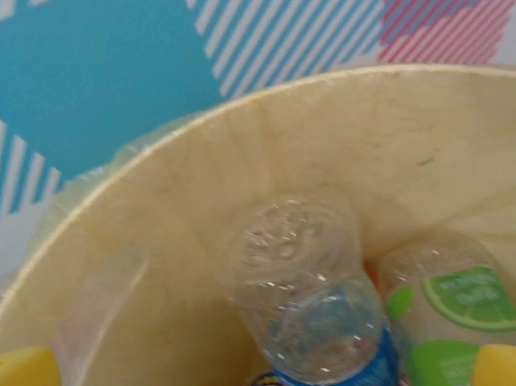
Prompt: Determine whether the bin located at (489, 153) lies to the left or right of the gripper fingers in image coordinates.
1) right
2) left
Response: 1) right

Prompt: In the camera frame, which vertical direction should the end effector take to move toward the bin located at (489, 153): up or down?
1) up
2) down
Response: 1) up

